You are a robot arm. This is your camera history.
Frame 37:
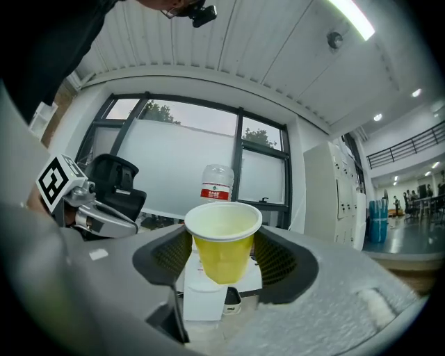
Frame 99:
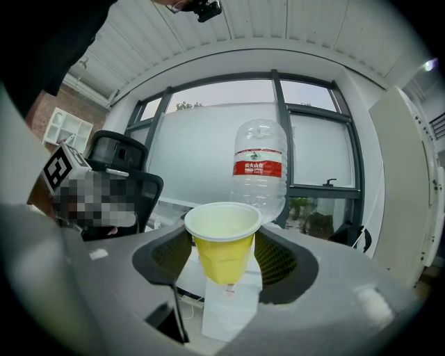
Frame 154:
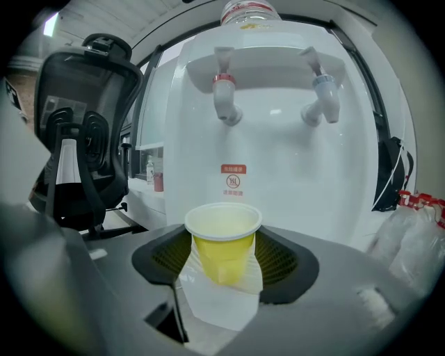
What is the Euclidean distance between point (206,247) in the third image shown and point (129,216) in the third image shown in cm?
105.9 centimetres
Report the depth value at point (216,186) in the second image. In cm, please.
99.0 centimetres
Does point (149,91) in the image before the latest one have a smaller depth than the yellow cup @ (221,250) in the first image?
no
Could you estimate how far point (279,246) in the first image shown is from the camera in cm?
6.7 centimetres
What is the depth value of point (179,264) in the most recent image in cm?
6.6 centimetres
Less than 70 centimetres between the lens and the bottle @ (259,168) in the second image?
yes
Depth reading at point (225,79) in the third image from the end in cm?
120.6 centimetres
